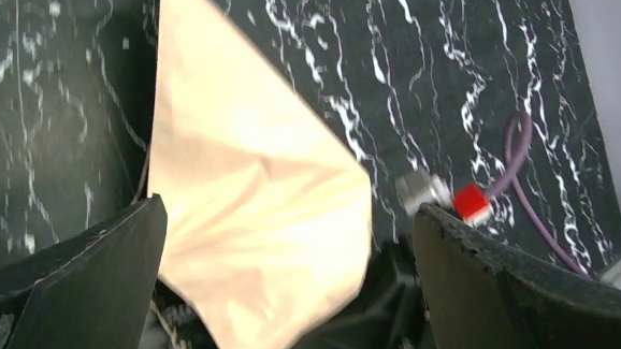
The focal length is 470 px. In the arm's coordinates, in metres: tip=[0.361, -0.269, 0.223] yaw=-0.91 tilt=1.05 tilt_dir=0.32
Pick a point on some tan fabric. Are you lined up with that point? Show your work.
Tan fabric: at (261, 182)
Spot straight below the gripper: (174, 195)
Gap right in the image ≈ 0.049 m
Gap up in the image ≈ 0.008 m
Image right, in the arm's axes = (cos(yaw), sin(yaw)) = (cos(-0.91), sin(-0.91)) = (0.614, -0.790)
Image up, in the arm's axes = (-sin(yaw), cos(yaw)) = (0.790, 0.614)
Move = gap right * image right + gap up * image up = 0.049 * (0.614, -0.790) + 0.008 * (0.790, 0.614) = (0.036, -0.034) m
New position = tip + move = (0.361, -0.269) + (0.036, -0.034) = (0.397, -0.303) m
Length of the move = sqrt(0.036^2 + (-0.034)^2) = 0.050 m
Lined up (within 0.02 m)? 0.050 >= 0.02, so no
